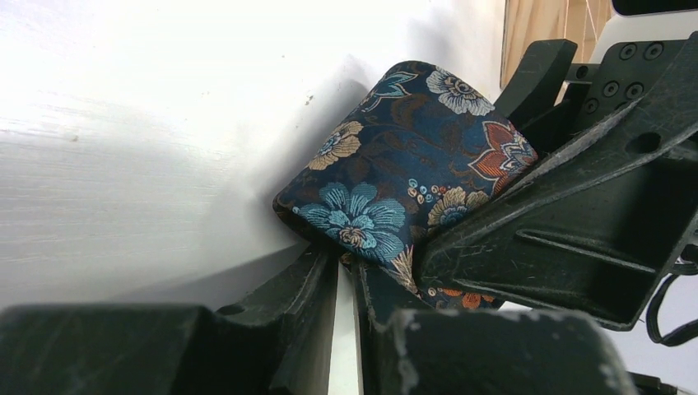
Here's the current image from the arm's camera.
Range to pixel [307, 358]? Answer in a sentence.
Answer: From the lens, pixel [307, 358] is about 88 millimeters away.
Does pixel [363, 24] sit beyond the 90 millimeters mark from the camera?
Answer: yes
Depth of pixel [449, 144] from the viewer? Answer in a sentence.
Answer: Pixel [449, 144] lies at roughly 120 millimeters from the camera.
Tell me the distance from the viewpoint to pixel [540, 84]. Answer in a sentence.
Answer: From the viewpoint of this photo, pixel [540, 84] is 163 millimeters away.
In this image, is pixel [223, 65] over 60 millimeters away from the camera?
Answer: yes
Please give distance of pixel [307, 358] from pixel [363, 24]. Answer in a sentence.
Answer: The distance separating pixel [307, 358] and pixel [363, 24] is roughly 143 millimeters.
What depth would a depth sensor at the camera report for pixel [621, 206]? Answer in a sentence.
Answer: The distance from the camera to pixel [621, 206] is 123 millimeters.
